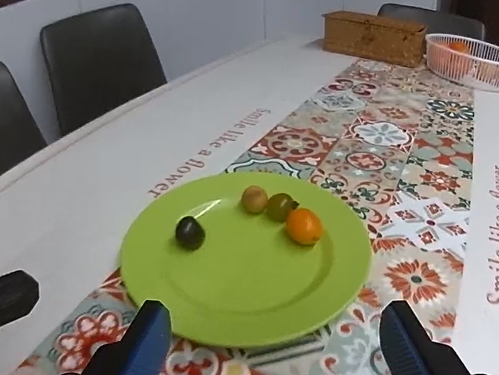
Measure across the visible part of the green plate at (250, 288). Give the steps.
True span ≈ 21.4 cm
Opposite edges: (121, 259), (370, 259)
Apparent span = 370 - 121 = 249 px
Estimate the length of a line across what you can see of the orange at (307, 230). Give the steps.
True span ≈ 3.5 cm
Opposite edges: (290, 213), (317, 240)
Apparent span = sqrt((317 - 290)^2 + (240 - 213)^2) = 38 px
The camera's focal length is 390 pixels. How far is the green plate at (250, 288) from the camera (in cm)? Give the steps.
Distance = focal length * true span / apparent span = 390 * 21.4 / 249 = 33.5 cm
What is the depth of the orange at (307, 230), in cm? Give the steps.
Distance = focal length * true span / apparent span = 390 * 3.5 / 38 = 35.9 cm
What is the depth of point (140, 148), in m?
0.524
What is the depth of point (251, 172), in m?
0.429
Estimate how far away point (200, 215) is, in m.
0.390
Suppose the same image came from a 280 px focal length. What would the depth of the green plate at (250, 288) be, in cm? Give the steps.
Distance = focal length * true span / apparent span = 280 * 21.4 / 249 = 24.1 cm
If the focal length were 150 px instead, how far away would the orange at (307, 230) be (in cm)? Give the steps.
Distance = focal length * true span / apparent span = 150 * 3.5 / 38 = 13.8 cm
